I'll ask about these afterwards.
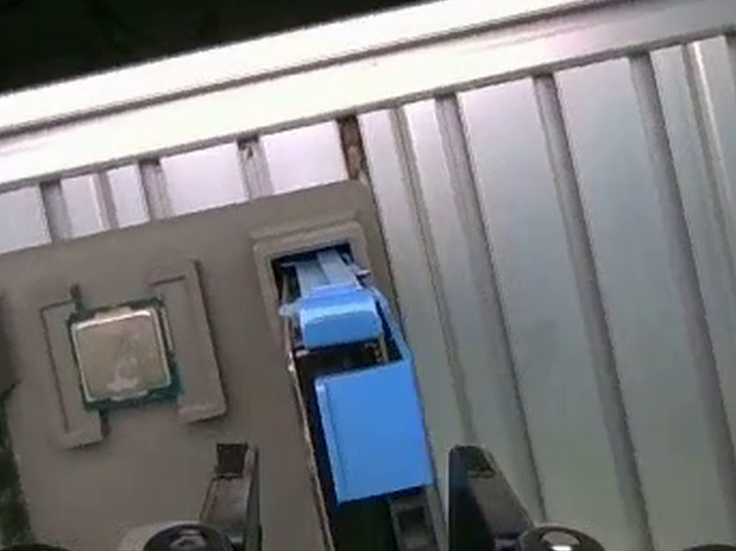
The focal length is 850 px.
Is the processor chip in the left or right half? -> Left.
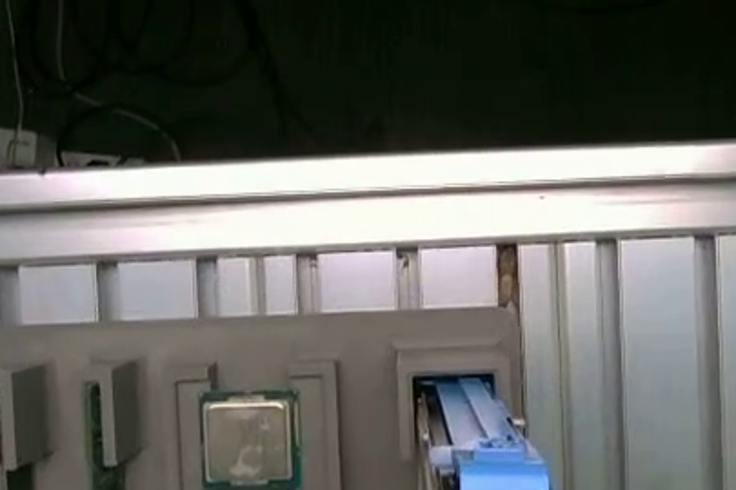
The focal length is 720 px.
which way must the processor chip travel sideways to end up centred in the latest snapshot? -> Right.
